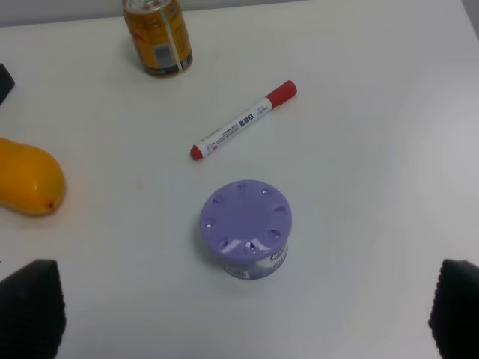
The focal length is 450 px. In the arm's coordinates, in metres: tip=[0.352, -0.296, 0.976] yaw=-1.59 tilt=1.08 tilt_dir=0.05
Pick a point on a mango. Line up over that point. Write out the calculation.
Mango: at (32, 179)
Going straight down, the gripper lands: below the picture
Error right in the picture ≈ -0.217 m
Error up in the picture ≈ 0.216 m
Picture right, in the arm's axes = (cos(yaw), sin(yaw)) = (cos(-1.59), sin(-1.59)) = (-0.019, -1.000)
Picture up, in the arm's axes = (-sin(yaw), cos(yaw)) = (1.000, -0.019)
Move = error right * picture right + error up * picture up = -0.217 * (-0.019, -1.000) + 0.216 * (1.000, -0.019) = (0.220, 0.213) m
Target = tip + move = (0.352, -0.296) + (0.220, 0.213) = (0.572, -0.083) m
Length of the move = sqrt(0.220^2 + 0.213^2) = 0.306 m
Lined up to begin with (within 0.02 m)? 0.306 >= 0.02, so no
